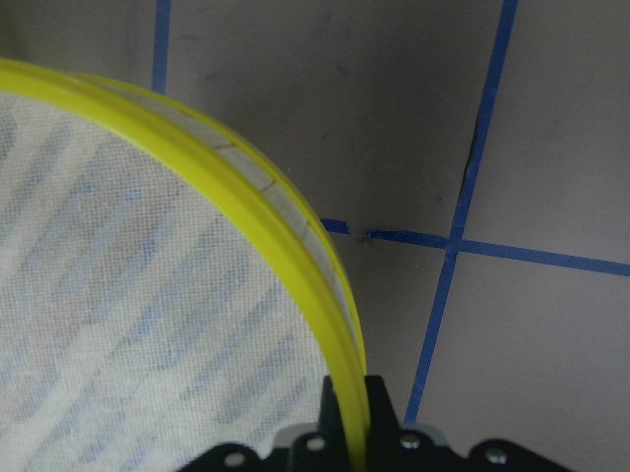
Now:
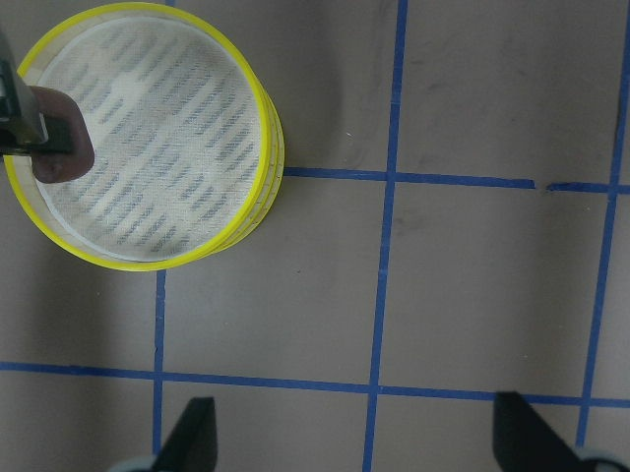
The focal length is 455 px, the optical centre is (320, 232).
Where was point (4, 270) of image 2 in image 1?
out of view
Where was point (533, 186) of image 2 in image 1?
[346, 230]
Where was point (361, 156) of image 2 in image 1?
hidden
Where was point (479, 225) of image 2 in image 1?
hidden
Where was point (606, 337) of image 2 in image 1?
[425, 422]
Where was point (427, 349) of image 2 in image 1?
hidden
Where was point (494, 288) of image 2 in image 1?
hidden
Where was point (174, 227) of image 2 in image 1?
out of view
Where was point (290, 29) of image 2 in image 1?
out of view
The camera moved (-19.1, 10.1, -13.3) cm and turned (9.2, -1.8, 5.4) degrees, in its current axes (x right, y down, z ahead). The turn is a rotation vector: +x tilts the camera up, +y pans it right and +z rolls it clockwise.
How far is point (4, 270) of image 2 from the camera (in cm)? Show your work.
In image 1: out of view, so can't triangulate
Depth ≈ 50.5 cm
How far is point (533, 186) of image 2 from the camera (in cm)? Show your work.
In image 1: (346, 230)
Lens distortion: small
Corrected for the turn = (346, 230) rotated by (-9.2, 1.8, -5.4) degrees = (364, 300)
Shift in x = 364 − 533 = -169 px
Pixels from centre = 364 − 320 = 44 px
Depth = (focal length × move right − pixels from centre × move ahead) / shift = (455 × (-19.1) − 44 × (-13.3)) / (-169) = (-8690.5 − (-585.2)) / (-169) = -8105.3 / (-169) = 48.0 cm
